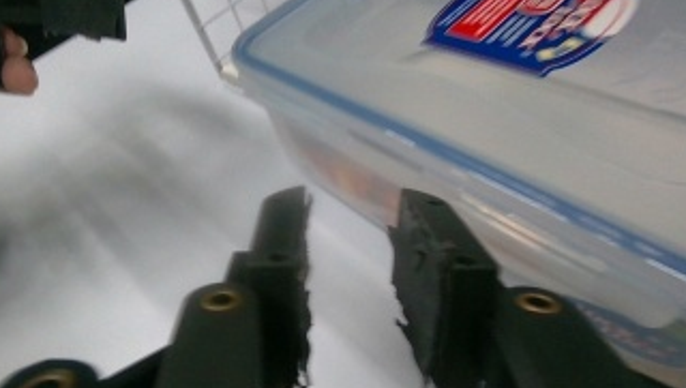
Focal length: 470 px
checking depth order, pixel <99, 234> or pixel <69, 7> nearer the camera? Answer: pixel <69, 7>
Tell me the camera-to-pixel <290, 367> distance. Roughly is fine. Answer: 8 cm
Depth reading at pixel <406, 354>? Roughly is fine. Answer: 17 cm
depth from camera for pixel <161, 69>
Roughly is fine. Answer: 36 cm
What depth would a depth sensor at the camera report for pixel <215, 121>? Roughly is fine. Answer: 30 cm
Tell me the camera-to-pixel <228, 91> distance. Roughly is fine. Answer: 32 cm
